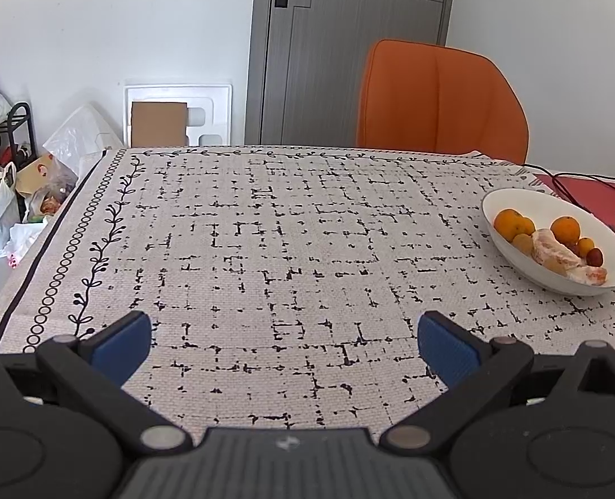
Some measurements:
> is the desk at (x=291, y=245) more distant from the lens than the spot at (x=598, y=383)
Yes
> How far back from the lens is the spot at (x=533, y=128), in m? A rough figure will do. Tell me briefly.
Relative to the camera, the spot at (x=533, y=128) sits at a depth of 1.25 meters.
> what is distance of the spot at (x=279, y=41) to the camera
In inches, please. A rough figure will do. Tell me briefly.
From the viewpoint of this photo, the spot at (x=279, y=41) is 63 inches away.
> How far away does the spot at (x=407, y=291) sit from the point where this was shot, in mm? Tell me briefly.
The spot at (x=407, y=291) is at a depth of 374 millimeters.
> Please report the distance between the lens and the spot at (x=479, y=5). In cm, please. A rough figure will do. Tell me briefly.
The spot at (x=479, y=5) sits 141 centimeters from the camera.
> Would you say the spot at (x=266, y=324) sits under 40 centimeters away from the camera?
Yes
